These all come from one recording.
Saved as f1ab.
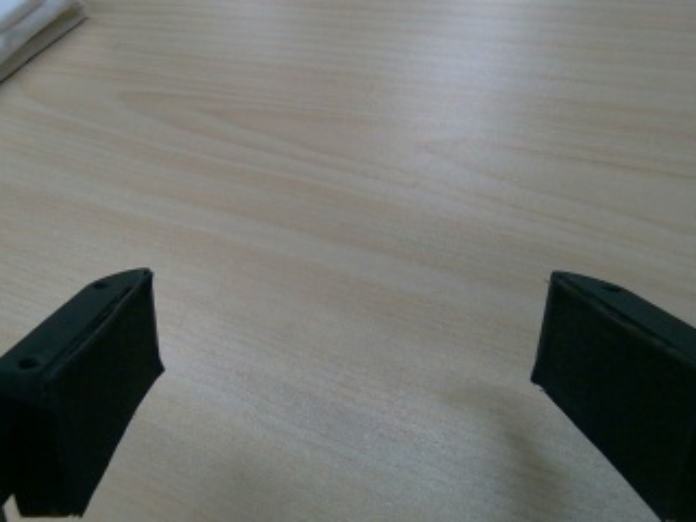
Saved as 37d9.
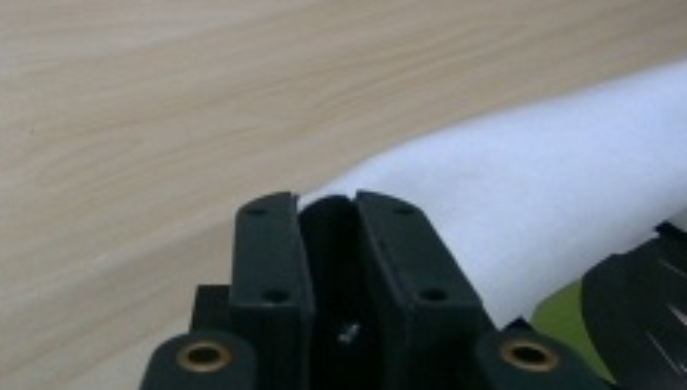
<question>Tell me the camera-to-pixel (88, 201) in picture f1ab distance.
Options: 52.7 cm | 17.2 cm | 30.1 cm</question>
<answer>17.2 cm</answer>
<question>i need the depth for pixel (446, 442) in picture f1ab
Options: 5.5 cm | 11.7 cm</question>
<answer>11.7 cm</answer>
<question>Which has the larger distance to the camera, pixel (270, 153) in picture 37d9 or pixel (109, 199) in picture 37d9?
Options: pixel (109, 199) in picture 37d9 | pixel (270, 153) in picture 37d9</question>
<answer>pixel (270, 153) in picture 37d9</answer>
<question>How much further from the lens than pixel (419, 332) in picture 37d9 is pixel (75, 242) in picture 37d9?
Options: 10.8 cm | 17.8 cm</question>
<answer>10.8 cm</answer>
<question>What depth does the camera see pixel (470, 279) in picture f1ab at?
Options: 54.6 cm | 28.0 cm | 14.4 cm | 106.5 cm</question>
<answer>14.4 cm</answer>
